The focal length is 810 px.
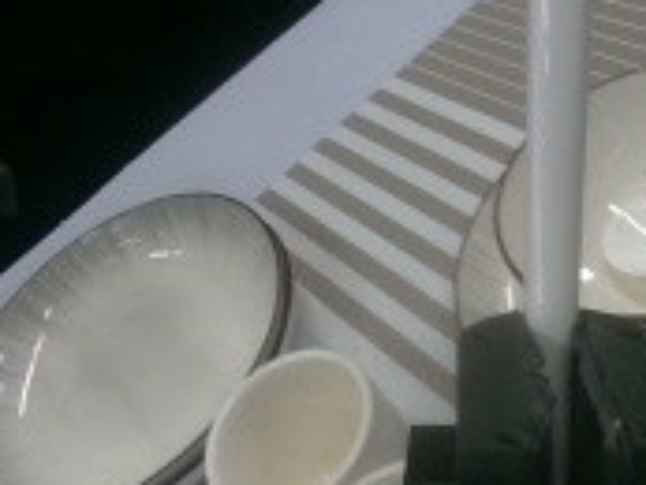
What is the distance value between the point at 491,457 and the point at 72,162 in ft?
2.057

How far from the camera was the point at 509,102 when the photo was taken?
1.434 ft

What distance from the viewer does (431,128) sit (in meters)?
0.454

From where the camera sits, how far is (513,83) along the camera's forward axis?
1.462 feet

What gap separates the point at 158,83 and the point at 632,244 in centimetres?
45.2

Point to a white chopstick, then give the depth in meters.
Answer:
(561, 98), 0.089 meters

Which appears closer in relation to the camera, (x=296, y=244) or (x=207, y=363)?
(x=207, y=363)

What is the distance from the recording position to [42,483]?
0.390 metres

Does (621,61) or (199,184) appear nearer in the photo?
(621,61)

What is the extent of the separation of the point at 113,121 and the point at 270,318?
1.085 feet

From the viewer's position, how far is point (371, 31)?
0.548 m

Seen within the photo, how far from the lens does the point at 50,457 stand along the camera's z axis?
0.407 metres

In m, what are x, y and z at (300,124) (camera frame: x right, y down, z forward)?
(-0.011, -0.071, 0.517)

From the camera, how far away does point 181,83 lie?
2.173 ft

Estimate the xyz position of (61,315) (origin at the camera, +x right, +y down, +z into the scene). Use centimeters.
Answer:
(-13.6, 4.0, 46.4)

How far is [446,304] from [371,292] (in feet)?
0.140

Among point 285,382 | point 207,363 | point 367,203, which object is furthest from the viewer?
point 367,203

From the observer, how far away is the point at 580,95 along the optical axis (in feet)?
0.292
